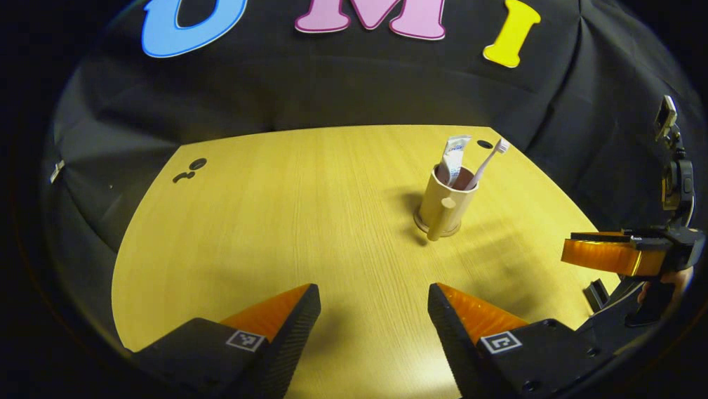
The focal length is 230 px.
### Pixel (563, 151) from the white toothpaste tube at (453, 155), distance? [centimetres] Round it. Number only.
78

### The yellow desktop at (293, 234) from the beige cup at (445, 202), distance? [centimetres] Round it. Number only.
24

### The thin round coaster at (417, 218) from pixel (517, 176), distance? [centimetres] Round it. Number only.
36

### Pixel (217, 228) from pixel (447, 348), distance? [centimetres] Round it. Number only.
40

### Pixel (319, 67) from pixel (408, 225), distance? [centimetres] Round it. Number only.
44

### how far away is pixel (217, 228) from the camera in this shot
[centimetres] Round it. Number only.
36

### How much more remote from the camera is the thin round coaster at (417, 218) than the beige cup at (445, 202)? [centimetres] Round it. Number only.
11

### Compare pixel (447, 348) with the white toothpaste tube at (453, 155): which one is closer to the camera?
pixel (447, 348)

